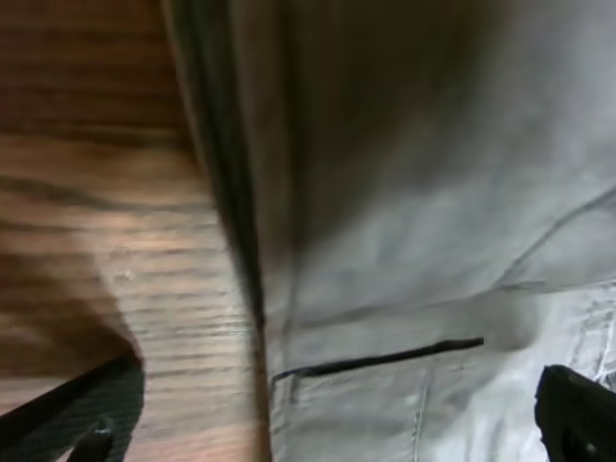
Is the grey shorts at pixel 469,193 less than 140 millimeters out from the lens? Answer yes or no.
Yes.
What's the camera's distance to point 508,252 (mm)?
Roughly 111 millimeters.
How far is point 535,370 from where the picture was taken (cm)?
Roughly 13.7 centimeters.
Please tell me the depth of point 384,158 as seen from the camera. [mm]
Roughly 90 millimeters.
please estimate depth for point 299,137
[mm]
Roughly 84 millimeters.
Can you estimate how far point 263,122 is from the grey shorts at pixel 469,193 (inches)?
Roughly 2.0 inches.
